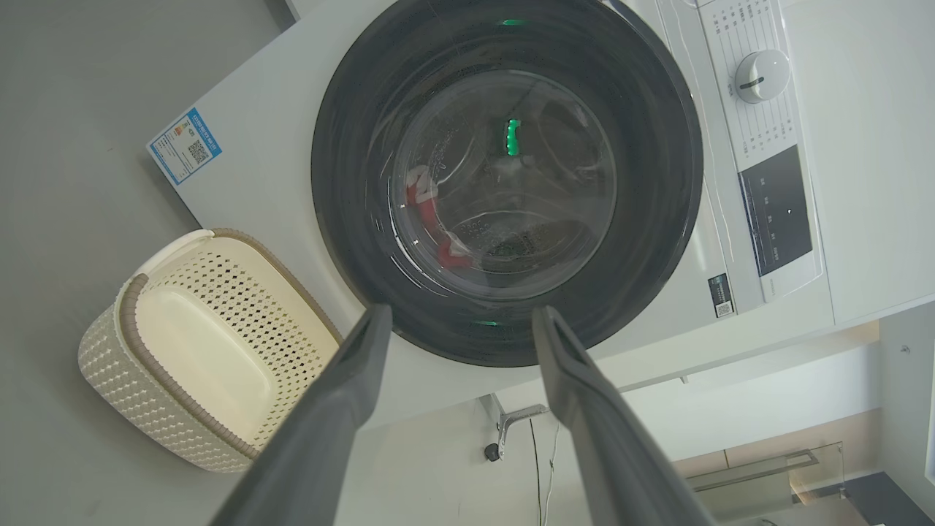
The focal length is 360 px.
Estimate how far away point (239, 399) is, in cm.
53.8
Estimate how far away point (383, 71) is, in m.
0.41
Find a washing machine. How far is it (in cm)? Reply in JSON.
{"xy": [485, 158], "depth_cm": 50.5}
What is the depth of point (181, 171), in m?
0.48
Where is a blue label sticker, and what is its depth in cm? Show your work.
Location: (186, 148)
Endpoints: (170, 127), (200, 167)
Size in pixels = sqrt((200 - 170)^2 + (167 - 127)^2) = 50 px
Actual size: about 6.4 cm
Depth = focal length * actual size / size in pixels = 360 * 6.4 / 50 = 46.1 cm
